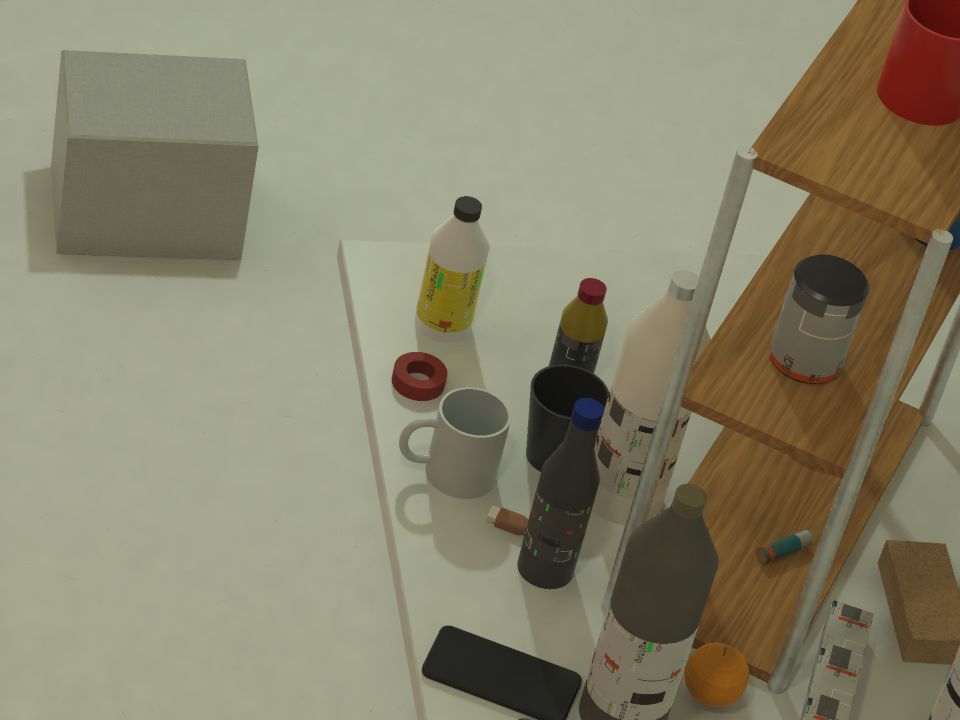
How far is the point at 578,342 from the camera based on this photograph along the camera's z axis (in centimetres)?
303.0

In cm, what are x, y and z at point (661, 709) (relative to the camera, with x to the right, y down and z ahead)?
(17.7, 34.1, 269.3)

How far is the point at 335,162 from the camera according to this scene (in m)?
4.535

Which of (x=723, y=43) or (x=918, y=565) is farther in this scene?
(x=723, y=43)

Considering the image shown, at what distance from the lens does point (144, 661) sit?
12.035 ft

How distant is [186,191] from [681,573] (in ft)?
5.936

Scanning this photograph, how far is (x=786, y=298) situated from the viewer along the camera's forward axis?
2670mm

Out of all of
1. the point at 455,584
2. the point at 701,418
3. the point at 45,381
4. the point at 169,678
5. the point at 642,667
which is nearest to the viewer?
the point at 642,667

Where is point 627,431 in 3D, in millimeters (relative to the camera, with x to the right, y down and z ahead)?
(153, 74, 2869)

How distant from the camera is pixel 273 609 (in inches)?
148.72

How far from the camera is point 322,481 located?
3.978 m

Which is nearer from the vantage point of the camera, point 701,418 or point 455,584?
point 455,584

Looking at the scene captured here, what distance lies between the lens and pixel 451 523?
2.909 m

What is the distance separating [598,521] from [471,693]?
11.82 inches

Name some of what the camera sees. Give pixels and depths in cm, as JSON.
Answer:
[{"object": "battery", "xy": [784, 547], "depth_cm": 292.5}, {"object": "can", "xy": [818, 319], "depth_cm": 264.0}]

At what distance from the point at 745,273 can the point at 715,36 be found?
1.765 metres

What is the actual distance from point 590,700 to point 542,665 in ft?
0.266

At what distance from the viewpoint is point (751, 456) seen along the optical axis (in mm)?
3048
